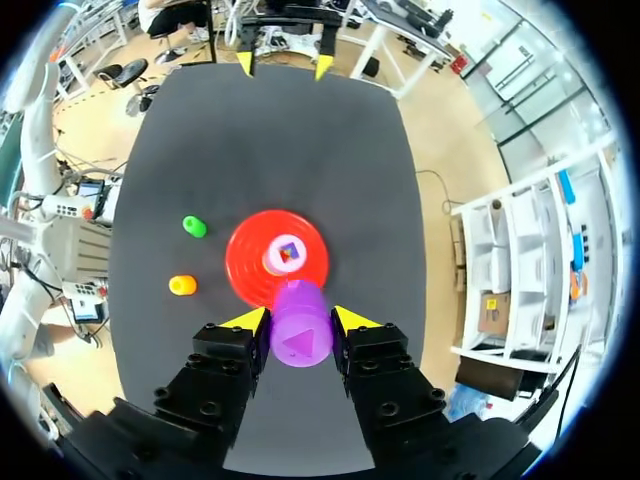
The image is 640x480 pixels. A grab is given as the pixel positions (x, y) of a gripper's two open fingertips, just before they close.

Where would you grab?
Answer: [[182, 270], [187, 300]]

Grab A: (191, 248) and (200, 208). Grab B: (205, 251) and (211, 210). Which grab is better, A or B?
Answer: A

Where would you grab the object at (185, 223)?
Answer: [[189, 239], [204, 216]]

